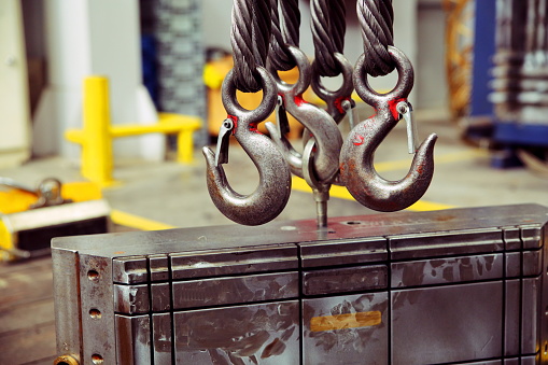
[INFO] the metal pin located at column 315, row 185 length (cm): 14
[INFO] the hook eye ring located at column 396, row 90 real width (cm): 8
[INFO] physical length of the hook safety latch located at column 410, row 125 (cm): 7
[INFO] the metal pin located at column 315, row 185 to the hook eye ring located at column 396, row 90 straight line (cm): 25
